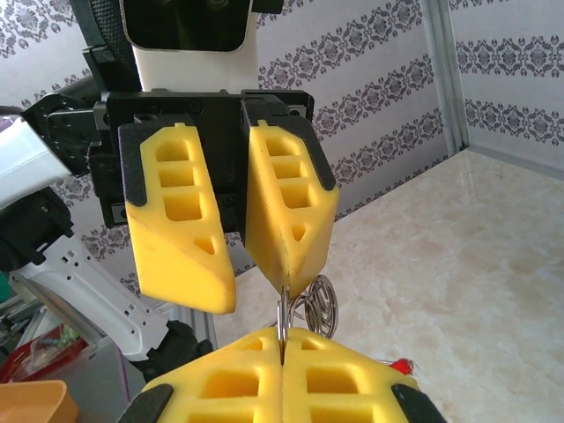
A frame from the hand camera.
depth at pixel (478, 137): 83.7 centimeters
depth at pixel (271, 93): 16.3 centimeters
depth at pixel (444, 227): 65.4 centimeters
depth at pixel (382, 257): 66.0 centimeters
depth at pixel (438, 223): 67.0 centimeters
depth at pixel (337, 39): 71.8 centimeters
